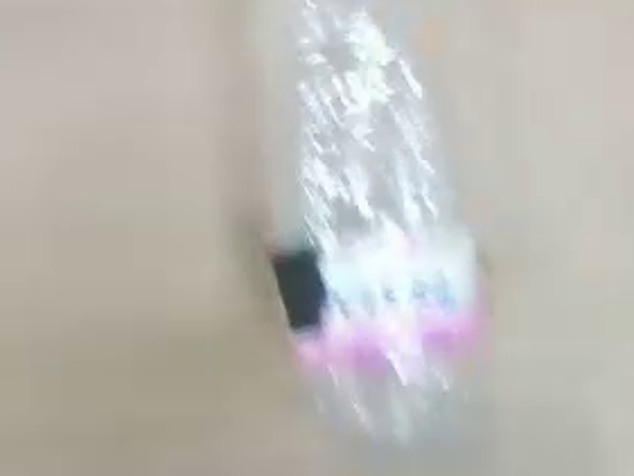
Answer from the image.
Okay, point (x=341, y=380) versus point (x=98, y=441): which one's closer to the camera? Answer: Point (x=341, y=380).
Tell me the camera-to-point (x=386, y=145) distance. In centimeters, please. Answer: About 21.8 centimetres.
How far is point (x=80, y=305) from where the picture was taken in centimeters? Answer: About 25.5 centimetres.
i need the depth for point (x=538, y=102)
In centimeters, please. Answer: About 27.2 centimetres.
